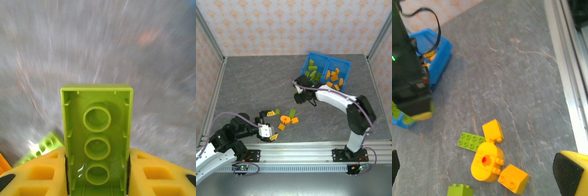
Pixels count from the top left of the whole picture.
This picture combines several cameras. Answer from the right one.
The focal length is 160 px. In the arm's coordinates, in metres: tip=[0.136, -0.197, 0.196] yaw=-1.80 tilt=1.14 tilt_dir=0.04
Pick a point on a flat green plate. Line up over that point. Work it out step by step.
Flat green plate: pixel (471, 141)
Where the gripper would land: (546, 188)
Gap right in the picture ≈ -0.125 m
Gap up in the picture ≈ 0.092 m
Picture right, in the arm's axes = (cos(yaw), sin(yaw)) = (cos(-1.80), sin(-1.80)) = (-0.227, -0.974)
Picture up, in the arm's axes = (-sin(yaw), cos(yaw)) = (0.974, -0.227)
Move = gap right × picture right + gap up × picture up = -0.125 × (-0.227, -0.974) + 0.092 × (0.974, -0.227) = (0.118, 0.101) m
Target = tip + move = (0.136, -0.197) + (0.118, 0.101) = (0.254, -0.096) m
Length of the move = √(0.118² + 0.101²) = 0.155 m
Lined up already (within 0.02 m)? 0.155 ≥ 0.02, so no
